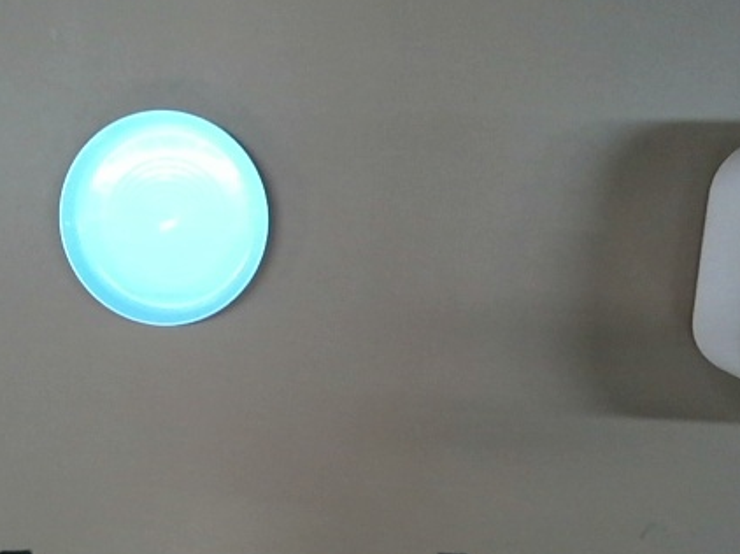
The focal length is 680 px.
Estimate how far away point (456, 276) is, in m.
0.600
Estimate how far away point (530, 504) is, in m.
0.630
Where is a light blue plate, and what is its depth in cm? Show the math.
Location: (163, 204)
Edge pixels: (163, 111), (163, 325)
Size in pixels = 325 − 111 = 214 px
True size ≈ 18.5 cm
Depth = focal length × true size / size in pixels = 680 × 18.5 / 214 = 58.8 cm
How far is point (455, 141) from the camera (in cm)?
58.1
